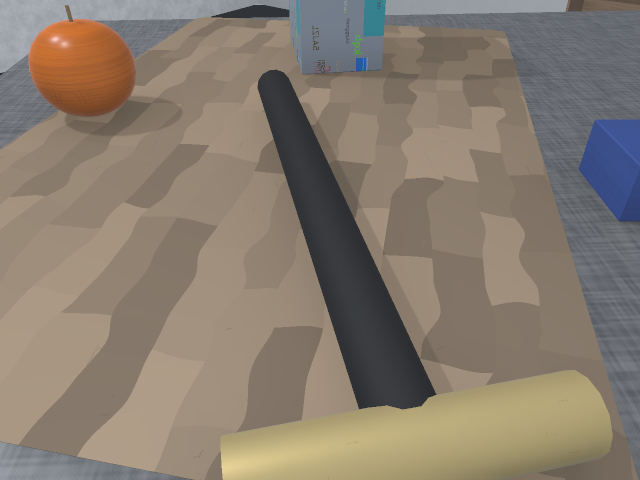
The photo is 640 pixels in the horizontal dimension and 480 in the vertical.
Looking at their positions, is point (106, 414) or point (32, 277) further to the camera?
point (32, 277)

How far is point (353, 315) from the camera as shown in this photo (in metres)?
0.183

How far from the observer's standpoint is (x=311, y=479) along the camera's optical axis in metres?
0.136

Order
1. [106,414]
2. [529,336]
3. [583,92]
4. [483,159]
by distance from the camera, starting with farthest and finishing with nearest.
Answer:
[583,92], [483,159], [529,336], [106,414]

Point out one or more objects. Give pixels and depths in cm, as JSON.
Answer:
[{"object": "hammer", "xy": [393, 370], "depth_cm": 16.1}]

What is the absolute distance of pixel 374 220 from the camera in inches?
10.68

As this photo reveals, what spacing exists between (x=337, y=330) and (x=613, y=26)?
55.1cm

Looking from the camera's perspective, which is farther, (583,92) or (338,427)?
(583,92)

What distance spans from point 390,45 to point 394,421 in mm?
442

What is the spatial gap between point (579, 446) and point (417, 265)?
0.355 feet

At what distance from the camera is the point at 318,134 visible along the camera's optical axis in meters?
0.354

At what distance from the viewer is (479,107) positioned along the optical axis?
0.388m

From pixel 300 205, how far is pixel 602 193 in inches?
6.59

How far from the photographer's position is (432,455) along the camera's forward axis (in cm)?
14.1

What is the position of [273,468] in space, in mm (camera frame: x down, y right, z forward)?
(60, -12, 136)

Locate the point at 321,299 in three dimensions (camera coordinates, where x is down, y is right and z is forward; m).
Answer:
(0.026, 0.001, 0.224)

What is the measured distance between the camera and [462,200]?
0.286 metres

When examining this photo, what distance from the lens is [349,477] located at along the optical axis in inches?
5.41
